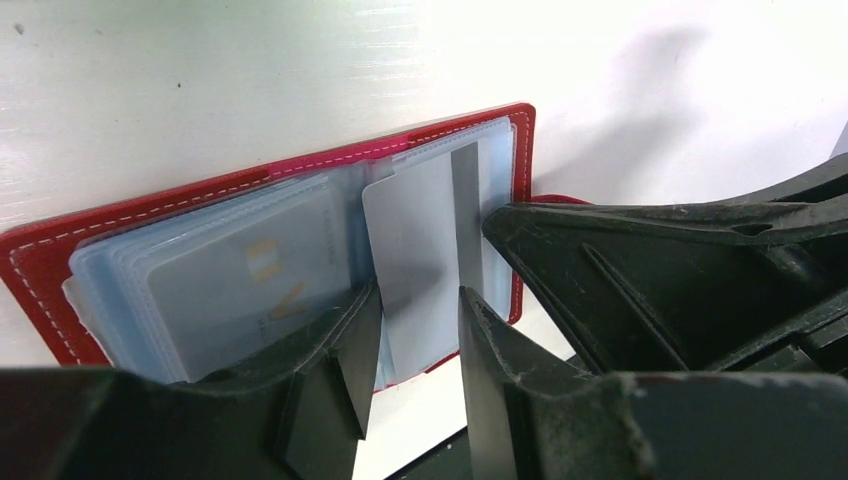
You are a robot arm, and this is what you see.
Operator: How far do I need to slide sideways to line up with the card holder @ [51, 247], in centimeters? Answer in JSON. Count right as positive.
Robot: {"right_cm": -8}
